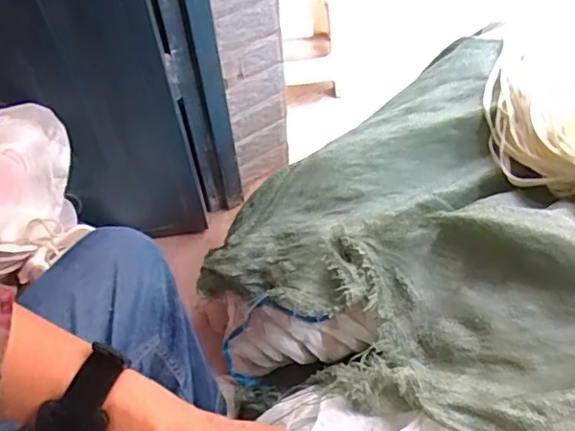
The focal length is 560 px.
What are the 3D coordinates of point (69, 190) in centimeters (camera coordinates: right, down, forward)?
(-35.0, -4.1, 92.0)

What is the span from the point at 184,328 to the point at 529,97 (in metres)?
0.548

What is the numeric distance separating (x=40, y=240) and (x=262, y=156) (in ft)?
1.539

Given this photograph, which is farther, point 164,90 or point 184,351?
point 164,90

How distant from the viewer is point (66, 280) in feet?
1.690

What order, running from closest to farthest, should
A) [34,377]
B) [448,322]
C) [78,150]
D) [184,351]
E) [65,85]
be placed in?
[34,377], [184,351], [448,322], [65,85], [78,150]

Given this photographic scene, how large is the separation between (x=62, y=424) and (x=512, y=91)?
2.360 feet

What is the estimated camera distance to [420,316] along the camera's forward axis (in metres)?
0.726

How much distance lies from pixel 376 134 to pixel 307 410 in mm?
451

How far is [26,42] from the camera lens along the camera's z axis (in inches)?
28.62

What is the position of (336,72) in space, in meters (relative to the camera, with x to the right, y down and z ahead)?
(0.126, -0.364, 1.427)

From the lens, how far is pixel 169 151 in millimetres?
902

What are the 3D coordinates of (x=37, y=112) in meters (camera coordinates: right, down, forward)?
(-0.352, -0.145, 0.811)

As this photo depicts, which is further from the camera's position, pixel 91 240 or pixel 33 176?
pixel 33 176

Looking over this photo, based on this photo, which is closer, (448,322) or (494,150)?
(448,322)

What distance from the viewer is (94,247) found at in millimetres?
540

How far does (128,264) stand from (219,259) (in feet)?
0.995

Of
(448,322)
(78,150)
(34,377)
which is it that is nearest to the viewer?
(34,377)

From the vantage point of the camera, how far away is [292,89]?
137.2cm

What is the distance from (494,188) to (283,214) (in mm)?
308

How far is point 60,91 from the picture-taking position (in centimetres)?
80.1

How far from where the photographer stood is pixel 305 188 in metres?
0.846

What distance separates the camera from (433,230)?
739 mm
